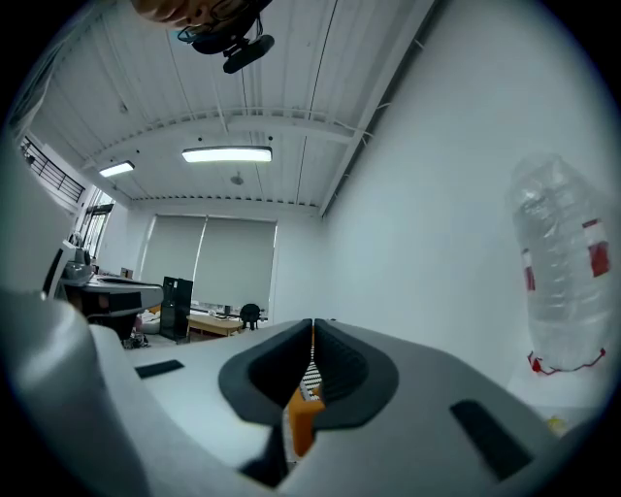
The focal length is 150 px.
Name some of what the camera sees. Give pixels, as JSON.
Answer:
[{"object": "water bottle", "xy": [558, 272]}]

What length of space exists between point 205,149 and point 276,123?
944 mm

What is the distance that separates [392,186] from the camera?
3.629 ft

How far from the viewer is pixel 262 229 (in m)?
3.360

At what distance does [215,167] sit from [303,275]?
2.706 m

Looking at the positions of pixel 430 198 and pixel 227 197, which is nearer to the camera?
pixel 430 198

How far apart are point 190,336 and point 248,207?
3.022 meters

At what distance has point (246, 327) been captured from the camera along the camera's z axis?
8.544 feet

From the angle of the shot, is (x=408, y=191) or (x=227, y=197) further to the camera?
(x=227, y=197)

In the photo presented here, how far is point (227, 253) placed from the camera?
10.140 feet

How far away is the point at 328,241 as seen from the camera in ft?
10.163

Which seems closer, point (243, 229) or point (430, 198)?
point (430, 198)

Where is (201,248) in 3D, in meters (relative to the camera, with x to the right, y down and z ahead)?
(-2.680, 0.017, 3.016)

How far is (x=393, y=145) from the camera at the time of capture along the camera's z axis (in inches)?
41.55

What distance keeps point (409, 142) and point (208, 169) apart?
3.040 metres

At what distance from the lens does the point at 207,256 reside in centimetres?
299.4

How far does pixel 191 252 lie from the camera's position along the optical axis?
2.944 metres

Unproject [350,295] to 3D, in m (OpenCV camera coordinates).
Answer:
(0.469, 0.600, 1.738)
